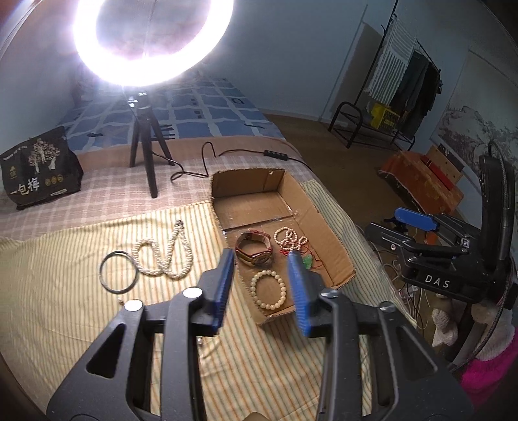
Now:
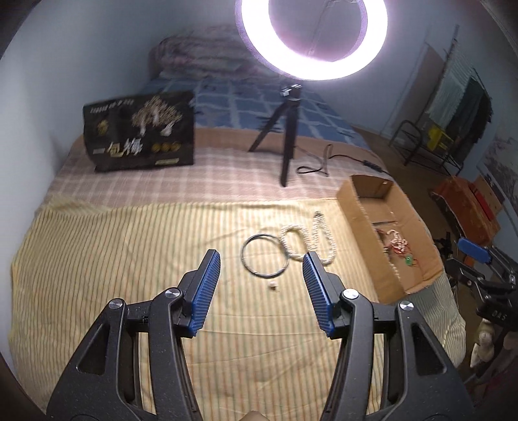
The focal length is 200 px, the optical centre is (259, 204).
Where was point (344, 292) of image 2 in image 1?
on the gripper
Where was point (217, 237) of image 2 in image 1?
[84, 257]
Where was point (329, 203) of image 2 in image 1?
[197, 208]
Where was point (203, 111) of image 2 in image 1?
[103, 132]
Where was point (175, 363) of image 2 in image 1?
on the gripper
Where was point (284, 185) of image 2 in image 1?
[154, 196]
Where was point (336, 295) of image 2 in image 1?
on the gripper
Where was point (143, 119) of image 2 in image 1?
[35, 159]
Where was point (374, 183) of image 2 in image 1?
[258, 175]
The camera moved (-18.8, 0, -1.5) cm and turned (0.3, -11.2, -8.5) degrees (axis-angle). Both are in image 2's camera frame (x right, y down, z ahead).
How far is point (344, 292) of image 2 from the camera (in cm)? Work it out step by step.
Match in image 1: it moves with the camera, so can't triangulate
Depth by eye ≈ 7.4 cm
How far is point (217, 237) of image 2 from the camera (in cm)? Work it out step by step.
Match in image 1: (84, 257)
Lens distortion: too large to triangulate
Depth by eye ≈ 29.3 cm
